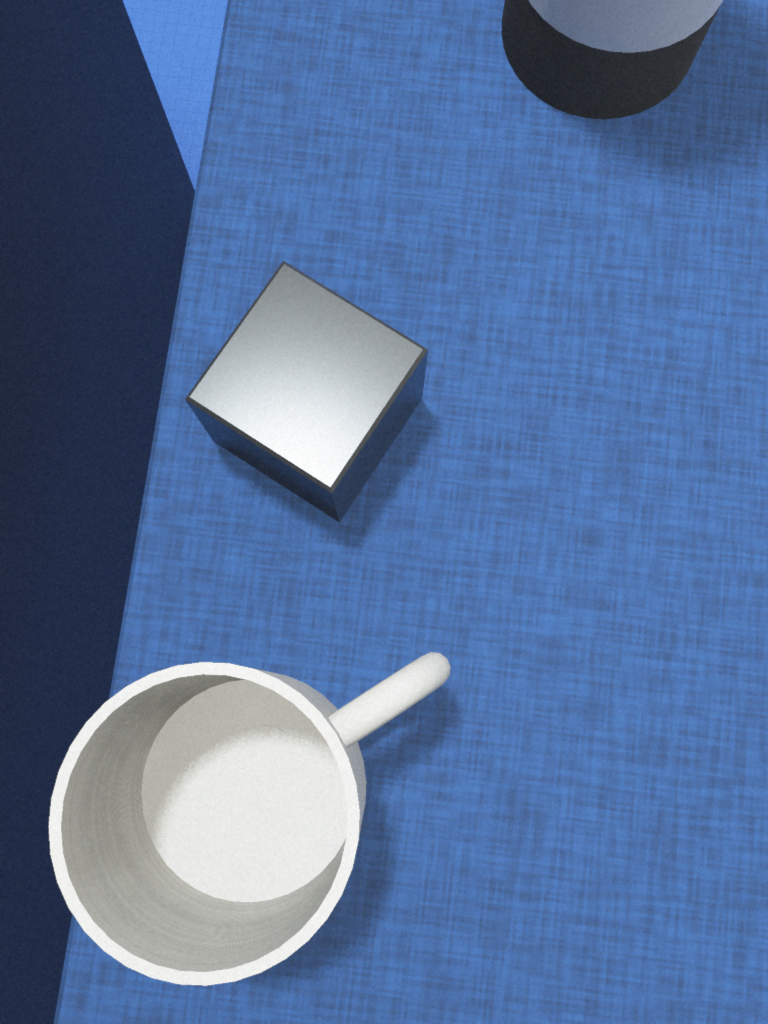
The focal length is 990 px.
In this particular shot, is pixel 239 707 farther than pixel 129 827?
Yes

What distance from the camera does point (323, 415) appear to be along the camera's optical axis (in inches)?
11.84

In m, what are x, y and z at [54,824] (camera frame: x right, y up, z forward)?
(-0.082, -0.078, 0.247)

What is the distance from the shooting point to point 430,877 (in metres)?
0.328

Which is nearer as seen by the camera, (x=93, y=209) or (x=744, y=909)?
(x=744, y=909)

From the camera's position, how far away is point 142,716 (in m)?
0.291

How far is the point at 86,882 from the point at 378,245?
0.237m

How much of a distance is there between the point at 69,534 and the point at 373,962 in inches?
29.62

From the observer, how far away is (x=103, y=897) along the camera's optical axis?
0.259 metres

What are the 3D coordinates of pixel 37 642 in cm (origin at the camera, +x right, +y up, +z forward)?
(-32.9, -12.4, 94.3)

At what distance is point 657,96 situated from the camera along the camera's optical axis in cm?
37.2

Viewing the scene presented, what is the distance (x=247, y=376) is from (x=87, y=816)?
0.134 meters

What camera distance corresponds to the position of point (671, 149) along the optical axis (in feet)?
1.232

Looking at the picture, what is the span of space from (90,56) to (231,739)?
2.554 ft

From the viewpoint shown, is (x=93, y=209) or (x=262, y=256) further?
(x=93, y=209)

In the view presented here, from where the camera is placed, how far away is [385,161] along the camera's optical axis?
0.375 metres

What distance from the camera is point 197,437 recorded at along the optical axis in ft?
1.166
